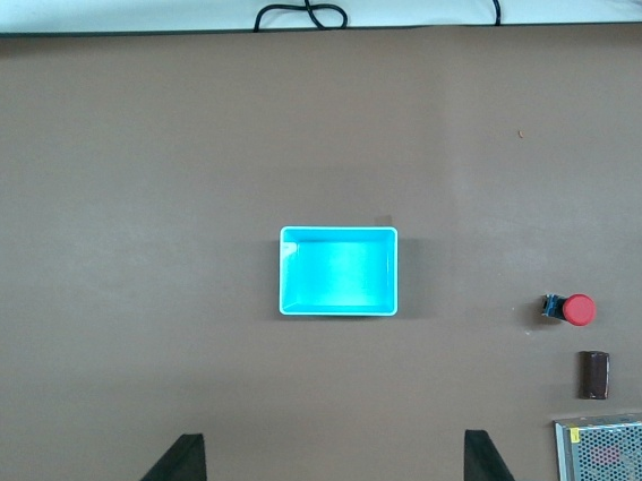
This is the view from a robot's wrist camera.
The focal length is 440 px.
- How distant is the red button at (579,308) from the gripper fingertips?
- approx. 17.6 inches
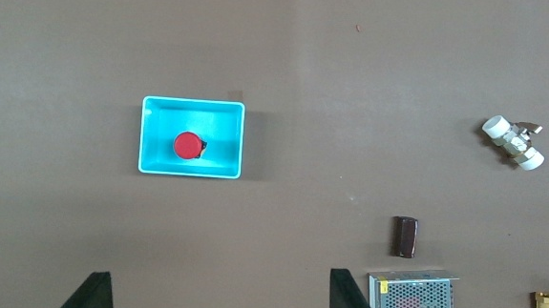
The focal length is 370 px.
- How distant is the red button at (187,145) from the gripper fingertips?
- approx. 12.9 inches
